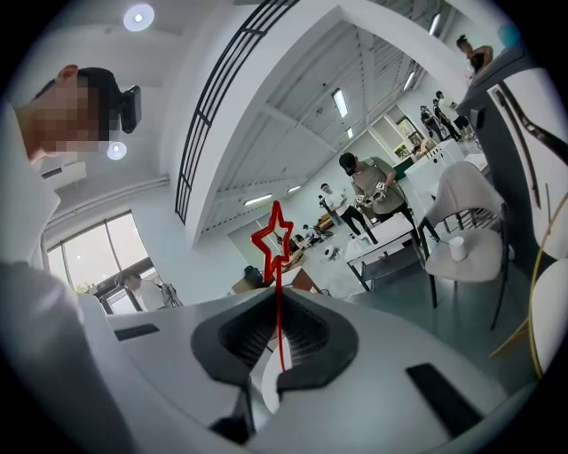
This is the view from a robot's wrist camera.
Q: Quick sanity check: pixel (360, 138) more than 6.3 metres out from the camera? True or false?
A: False.
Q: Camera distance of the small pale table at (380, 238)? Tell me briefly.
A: Looking through the camera, the small pale table at (380, 238) is about 1.09 metres away.
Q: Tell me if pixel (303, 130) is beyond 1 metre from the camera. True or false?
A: True.
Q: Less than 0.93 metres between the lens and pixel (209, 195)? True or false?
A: False.
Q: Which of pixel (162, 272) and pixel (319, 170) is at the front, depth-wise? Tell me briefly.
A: In the comparison between pixel (162, 272) and pixel (319, 170), the closer to the camera is pixel (162, 272).
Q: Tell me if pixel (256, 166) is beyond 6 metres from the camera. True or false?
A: False.
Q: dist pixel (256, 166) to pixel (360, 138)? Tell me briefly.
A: Measured in 3D, the distance from pixel (256, 166) to pixel (360, 138) is 4.31 metres.
